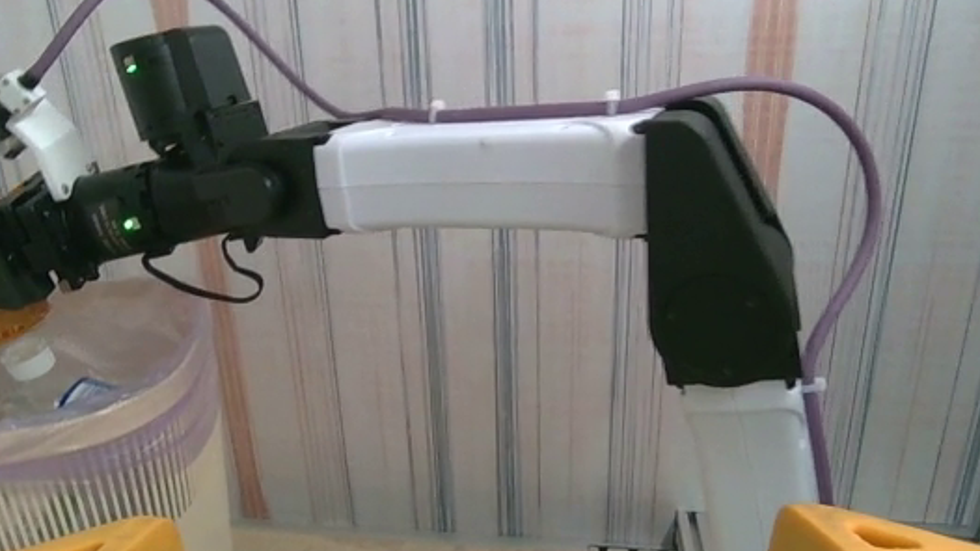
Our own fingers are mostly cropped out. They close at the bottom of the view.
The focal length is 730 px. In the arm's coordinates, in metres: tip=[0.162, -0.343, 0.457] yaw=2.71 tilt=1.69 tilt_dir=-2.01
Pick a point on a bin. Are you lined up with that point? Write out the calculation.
Bin: pixel (64, 470)
Going straight down, the gripper lands: below the picture
Offset right in the picture ≈ -0.241 m
Offset up in the picture ≈ 0.279 m
Picture right, in the arm's axes = (cos(yaw), sin(yaw)) = (cos(2.71), sin(2.71)) = (-0.908, 0.418)
Picture up, in the arm's axes = (-sin(yaw), cos(yaw)) = (-0.418, -0.908)
Move = offset right * picture right + offset up * picture up = -0.241 * (-0.908, 0.418) + 0.279 * (-0.418, -0.908) = (0.102, -0.354) m
Goal = tip + move = (0.162, -0.343) + (0.102, -0.354) = (0.264, -0.697) m
Distance to move = sqrt(0.102^2 + (-0.354)^2) = 0.368 m
Lined up (within 0.02 m)? 0.368 >= 0.02, so no
